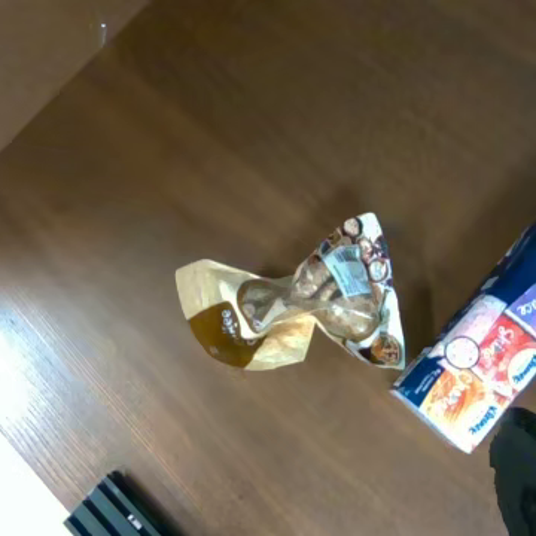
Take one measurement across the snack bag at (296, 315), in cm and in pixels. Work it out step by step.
Actual size: about 18.0 cm
Edges: (199, 343), (391, 288)
Size in pixels = sqrt((391 - 199)^2 + (343 - 288)^2) = 200 px
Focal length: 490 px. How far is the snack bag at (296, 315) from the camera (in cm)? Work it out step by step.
Depth = focal length * actual size / size in pixels = 490 * 18.0 / 200 = 44.1 cm
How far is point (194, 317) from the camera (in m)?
0.445
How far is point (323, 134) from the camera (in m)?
0.522
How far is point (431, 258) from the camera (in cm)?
47.9
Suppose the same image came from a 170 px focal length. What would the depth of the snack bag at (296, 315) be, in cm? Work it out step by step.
Depth = focal length * actual size / size in pixels = 170 * 18.0 / 200 = 15.3 cm
